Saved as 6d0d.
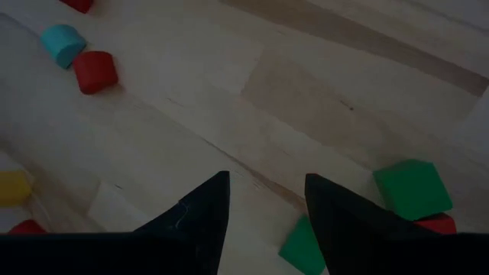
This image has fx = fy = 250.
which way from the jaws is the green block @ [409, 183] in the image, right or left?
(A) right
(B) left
(A)

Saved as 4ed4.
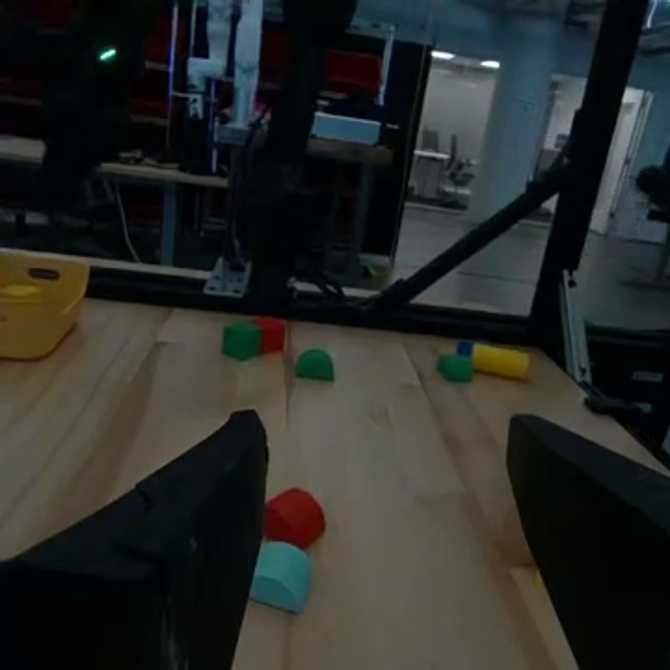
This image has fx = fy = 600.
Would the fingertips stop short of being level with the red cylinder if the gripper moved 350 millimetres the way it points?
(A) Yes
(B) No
(B)

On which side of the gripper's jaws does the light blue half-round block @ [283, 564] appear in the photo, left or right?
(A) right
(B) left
(B)

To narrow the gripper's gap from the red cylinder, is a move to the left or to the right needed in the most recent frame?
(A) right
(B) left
(B)

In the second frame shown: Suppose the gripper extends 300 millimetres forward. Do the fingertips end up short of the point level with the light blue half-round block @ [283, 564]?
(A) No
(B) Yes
(A)

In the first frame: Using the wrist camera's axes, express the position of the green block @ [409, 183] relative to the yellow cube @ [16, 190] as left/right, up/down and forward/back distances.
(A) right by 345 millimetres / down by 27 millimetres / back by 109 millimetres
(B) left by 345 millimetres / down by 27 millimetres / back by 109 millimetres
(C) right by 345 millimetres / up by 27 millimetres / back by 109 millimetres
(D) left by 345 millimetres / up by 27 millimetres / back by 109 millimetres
(C)

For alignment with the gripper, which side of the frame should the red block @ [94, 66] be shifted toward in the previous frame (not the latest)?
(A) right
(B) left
(A)

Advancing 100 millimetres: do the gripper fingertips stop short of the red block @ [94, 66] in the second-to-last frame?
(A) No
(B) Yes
(B)

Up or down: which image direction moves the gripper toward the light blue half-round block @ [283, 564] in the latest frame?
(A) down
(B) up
(A)

